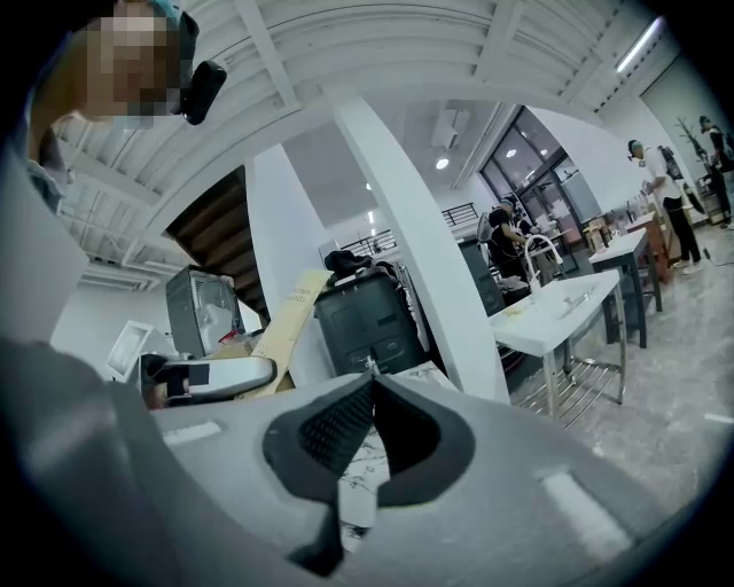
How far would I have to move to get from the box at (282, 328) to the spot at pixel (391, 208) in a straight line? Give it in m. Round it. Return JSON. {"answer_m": 0.7}
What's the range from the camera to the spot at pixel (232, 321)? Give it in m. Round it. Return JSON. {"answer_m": 1.4}
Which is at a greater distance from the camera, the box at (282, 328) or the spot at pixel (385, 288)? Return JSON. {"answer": "spot at pixel (385, 288)"}
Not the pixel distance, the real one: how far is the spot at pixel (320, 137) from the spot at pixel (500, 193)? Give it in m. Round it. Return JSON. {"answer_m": 6.3}
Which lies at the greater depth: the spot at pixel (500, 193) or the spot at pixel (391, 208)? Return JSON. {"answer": "spot at pixel (500, 193)"}
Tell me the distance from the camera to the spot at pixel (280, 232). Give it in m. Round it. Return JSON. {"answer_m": 1.3}
